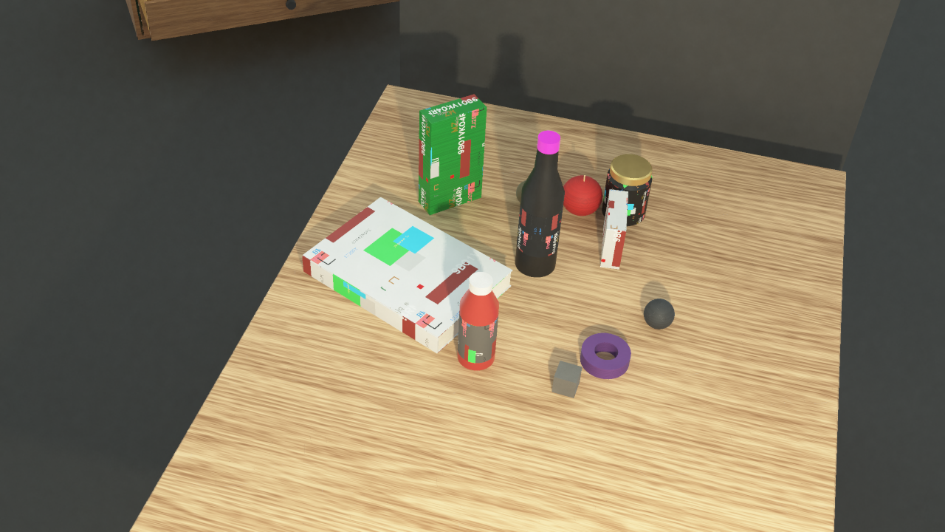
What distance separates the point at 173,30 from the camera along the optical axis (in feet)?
9.567

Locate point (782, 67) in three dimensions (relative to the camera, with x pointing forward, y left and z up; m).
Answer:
(1.849, -0.518, 0.331)

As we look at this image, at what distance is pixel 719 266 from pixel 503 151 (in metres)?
0.411

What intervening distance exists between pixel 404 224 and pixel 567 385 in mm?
370

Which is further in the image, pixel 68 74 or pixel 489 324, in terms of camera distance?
pixel 68 74

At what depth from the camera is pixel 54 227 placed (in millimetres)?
2580

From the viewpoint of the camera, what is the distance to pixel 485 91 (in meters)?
2.040

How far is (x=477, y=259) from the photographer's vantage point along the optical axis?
159.0 cm

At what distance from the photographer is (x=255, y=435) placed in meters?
1.387

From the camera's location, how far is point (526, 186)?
1526mm

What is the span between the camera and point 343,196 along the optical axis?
5.672 ft

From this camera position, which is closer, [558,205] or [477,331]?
[477,331]

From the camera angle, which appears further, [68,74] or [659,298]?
[68,74]

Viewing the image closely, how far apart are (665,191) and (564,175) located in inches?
6.42

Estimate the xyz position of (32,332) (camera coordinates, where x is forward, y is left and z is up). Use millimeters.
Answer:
(2341, 928, -141)

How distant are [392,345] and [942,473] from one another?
1263mm

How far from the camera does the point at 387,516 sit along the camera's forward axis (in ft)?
4.293
